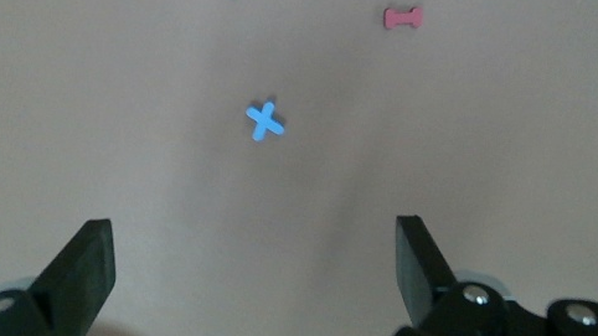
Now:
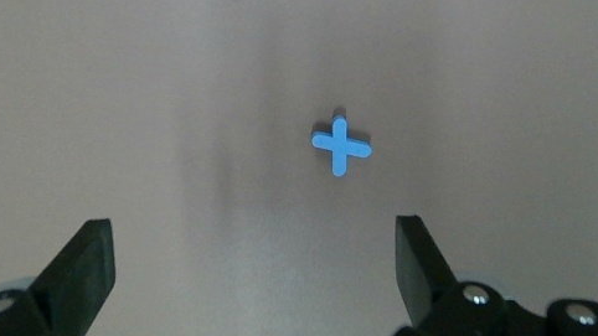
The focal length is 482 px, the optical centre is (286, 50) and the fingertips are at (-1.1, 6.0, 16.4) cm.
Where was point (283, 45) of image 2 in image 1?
[251, 41]
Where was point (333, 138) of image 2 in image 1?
[261, 114]
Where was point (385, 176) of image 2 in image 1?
[288, 152]
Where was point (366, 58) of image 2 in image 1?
[302, 70]
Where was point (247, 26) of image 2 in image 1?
[232, 20]
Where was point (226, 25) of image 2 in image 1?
[218, 14]
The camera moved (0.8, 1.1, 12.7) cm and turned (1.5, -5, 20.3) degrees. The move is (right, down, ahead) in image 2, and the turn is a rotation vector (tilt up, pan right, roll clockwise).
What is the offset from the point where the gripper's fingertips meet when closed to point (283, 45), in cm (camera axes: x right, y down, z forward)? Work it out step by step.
Same point in image 1: (251, 41)
Lens distortion: small
Without the rotation = (251, 41) rotated by (-1.5, 5, -20.3) degrees = (294, 59)
Shift in y = 59 − 45 = 14 px
Pixels from centre = 59 − 50 = 9 px
Depth = (focal length × move down − pixels from centre × move ahead) / shift = (482 × 1.1 − 9 × 12.7) / 14 = (530.2 − 114.3) / 14 = 415.9 / 14 = 29.7 cm
Right of the camera = (x − centre x) × depth / focal length = (283 − 286) × 29.7 / 482 = -0.2 cm
Down from the camera = (y − centre y) × depth / focal length = (45 − 50) × 29.7 / 482 = -0.3 cm
From the fingertips = (right, down, depth) − fingertips = (-0.2, -0.3, 29.7) − (-1.1, 6.0, 16.4) = (0.9, -6.3, 13.3) cm
Would closing now pinch that exact spot? no
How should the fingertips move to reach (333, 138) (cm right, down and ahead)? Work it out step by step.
Same point in image 1: (261, 114)
Lens distortion: small
Without the rotation = (261, 114) rotated by (-1.5, 5, -20.3) degrees = (328, 124)
Shift in y = 124 − 138 = -14 px
Pixels from centre = 124 − 50 = 74 px
Depth = (focal length × move down − pixels from centre × move ahead) / shift = (482 × 1.1 − 74 × 12.7) / (-14) = (530.2 − 939.8) / (-14) = -409.6 / (-14) = 29.3 cm
Right of the camera = (x − centre x) × depth / focal length = (333 − 286) × 29.3 / 482 = 2.9 cm
Down from the camera = (y − centre y) × depth / focal length = (138 − 50) × 29.3 / 482 = 5.3 cm
From the fingertips = (right, down, depth) − fingertips = (2.9, 5.3, 29.3) − (-1.1, 6.0, 16.4) = (4.0, -0.7, 12.9) cm
Would closing now pinch that exact spot? no
